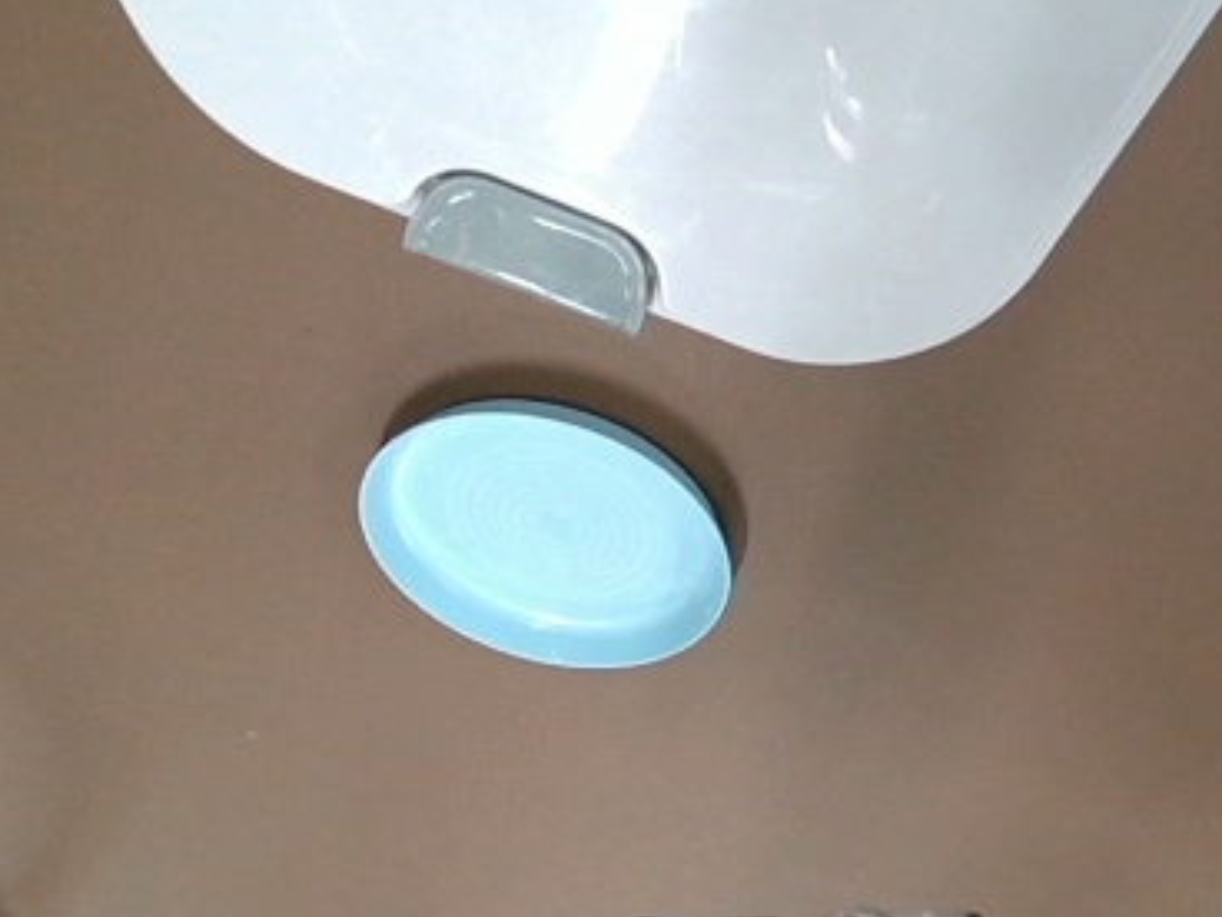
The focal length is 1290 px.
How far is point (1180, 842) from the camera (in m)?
0.807
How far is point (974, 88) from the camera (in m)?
0.293
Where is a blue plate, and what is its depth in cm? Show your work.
Pixel: (536, 526)
Endpoints: (365, 473), (728, 593)
Size in the image = √((728 − 365)² + (593 − 473)²) = 382 px
Actual size ≈ 18.8 cm
Depth = focal length × actual size / size in the image = 1290 × 18.8 / 382 = 63.5 cm
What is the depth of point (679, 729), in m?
0.785
